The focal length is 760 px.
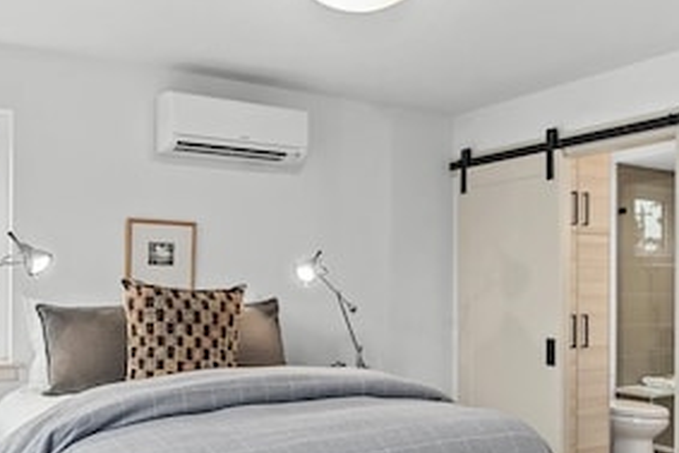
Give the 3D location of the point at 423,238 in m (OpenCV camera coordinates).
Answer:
(0.51, 0.09, 4.67)

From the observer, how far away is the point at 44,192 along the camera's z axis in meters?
3.47

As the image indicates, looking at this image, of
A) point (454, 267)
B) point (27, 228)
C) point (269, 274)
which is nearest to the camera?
point (27, 228)

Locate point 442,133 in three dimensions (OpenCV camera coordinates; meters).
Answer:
(0.63, -0.56, 4.82)

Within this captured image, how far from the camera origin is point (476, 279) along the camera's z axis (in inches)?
182

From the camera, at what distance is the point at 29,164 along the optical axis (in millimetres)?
3446

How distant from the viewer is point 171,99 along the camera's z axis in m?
3.66

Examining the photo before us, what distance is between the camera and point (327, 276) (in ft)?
14.0

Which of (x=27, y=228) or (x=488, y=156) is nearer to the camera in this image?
(x=27, y=228)

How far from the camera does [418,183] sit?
469 centimetres

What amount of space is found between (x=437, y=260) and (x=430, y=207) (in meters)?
0.33

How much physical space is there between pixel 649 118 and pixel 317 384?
2.19 m

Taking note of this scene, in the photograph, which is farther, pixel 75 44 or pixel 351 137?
pixel 351 137

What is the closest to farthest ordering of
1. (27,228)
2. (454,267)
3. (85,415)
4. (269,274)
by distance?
(85,415) < (27,228) < (269,274) < (454,267)

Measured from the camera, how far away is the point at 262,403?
234 cm

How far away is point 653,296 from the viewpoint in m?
5.81

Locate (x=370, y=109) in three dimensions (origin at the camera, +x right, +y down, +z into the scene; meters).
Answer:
(0.17, -0.67, 4.54)

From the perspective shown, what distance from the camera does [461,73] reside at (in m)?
3.94

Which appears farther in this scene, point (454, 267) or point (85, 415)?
point (454, 267)

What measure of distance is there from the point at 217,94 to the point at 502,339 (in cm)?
212

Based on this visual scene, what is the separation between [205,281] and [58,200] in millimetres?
815

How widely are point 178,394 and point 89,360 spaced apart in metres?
0.97

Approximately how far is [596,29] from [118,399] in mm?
2473
